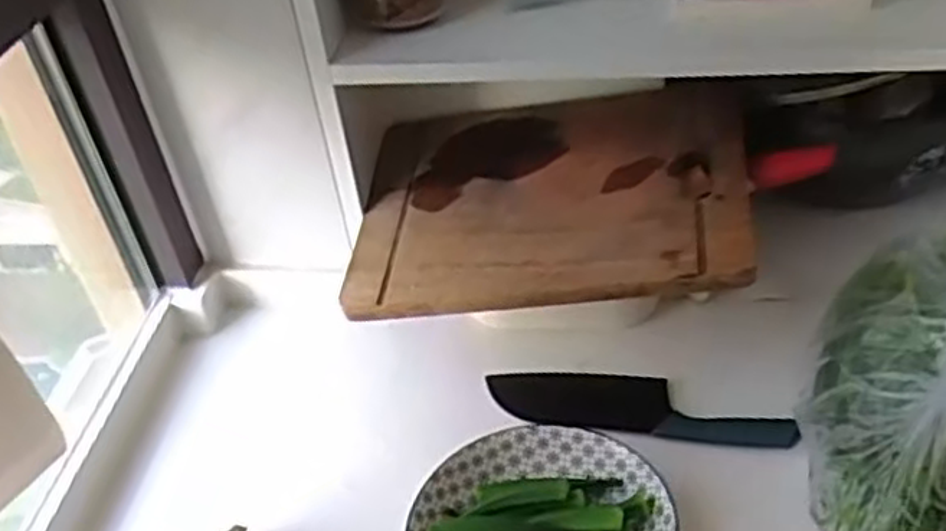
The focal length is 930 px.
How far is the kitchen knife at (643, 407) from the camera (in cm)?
83.3
